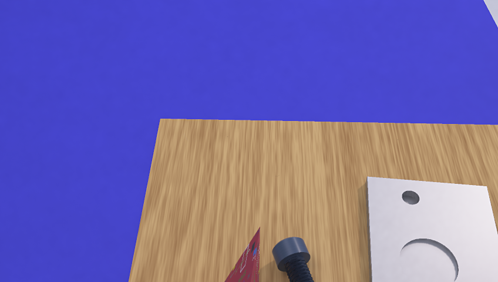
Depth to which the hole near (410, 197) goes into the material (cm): 1
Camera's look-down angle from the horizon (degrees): 48
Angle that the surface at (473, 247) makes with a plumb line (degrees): 90
